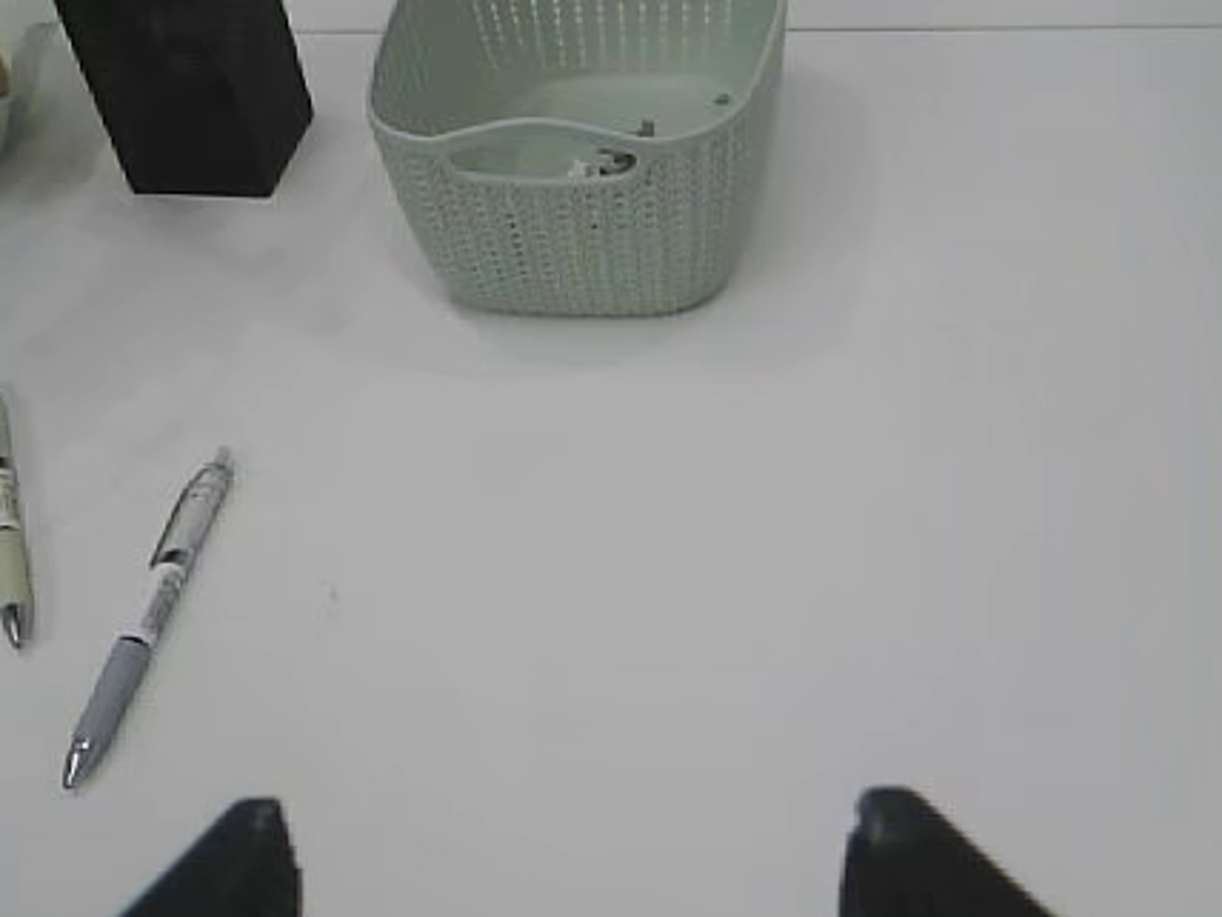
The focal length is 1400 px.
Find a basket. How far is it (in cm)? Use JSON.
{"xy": [578, 64], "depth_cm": 68.9}
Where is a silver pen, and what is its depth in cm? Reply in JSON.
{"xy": [198, 507], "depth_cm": 51.9}
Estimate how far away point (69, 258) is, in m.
0.649
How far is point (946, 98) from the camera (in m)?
0.649
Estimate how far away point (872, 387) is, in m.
0.531
